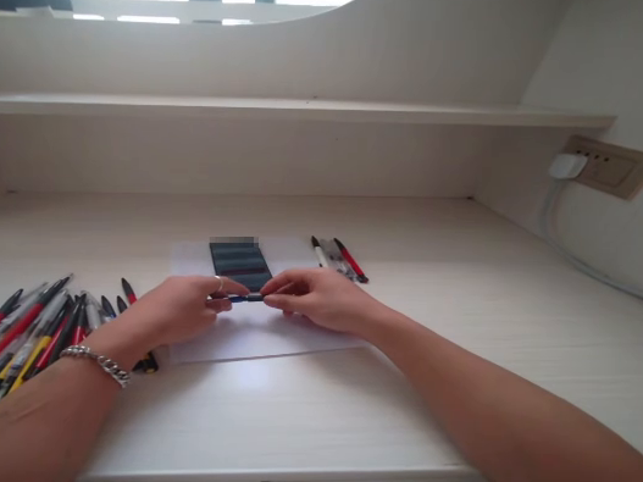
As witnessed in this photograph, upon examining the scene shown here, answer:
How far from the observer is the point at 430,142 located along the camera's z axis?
0.94 m

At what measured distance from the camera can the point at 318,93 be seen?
28.33 inches

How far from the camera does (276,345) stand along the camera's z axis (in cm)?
37.8

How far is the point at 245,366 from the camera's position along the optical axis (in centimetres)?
34.8

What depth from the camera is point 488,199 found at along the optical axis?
36.00 inches

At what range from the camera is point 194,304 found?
32.6cm

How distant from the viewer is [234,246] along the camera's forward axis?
1.872 feet

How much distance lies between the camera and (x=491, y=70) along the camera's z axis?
697 mm

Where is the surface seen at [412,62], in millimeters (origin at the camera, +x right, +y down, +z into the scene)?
(139, -386, 700)

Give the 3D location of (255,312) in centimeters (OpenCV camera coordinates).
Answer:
(-7.9, 11.2, 43.2)

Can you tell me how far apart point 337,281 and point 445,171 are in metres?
0.67

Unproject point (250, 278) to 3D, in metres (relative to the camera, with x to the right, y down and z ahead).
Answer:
(-0.097, 0.067, 0.494)

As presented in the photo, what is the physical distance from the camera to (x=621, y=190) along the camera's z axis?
0.62 metres
